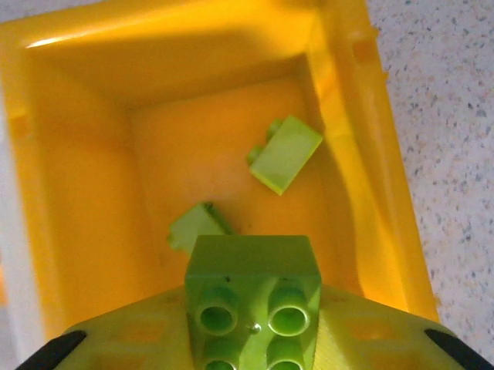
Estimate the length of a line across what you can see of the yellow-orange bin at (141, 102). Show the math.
Real span ≈ 12.0 cm
Edge pixels: (17, 171), (399, 154)
Span in pixels = √((399 − 17)² + (171 − 154)²) = 382 px
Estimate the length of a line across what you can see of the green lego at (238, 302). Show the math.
Real span ≈ 3.2 cm
Edge pixels: (187, 302), (319, 302)
Span in pixels = 319 − 187 = 132 px
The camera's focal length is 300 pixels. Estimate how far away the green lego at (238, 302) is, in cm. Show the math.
Distance = focal length × real span ÷ span in pixels = 300 × 3.2 ÷ 132 = 7.3 cm
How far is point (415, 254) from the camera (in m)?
0.091
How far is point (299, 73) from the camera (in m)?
0.156
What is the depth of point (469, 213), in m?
0.165
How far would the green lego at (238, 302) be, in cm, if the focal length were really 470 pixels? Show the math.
Distance = focal length × real span ÷ span in pixels = 470 × 3.2 ÷ 132 = 11.4 cm
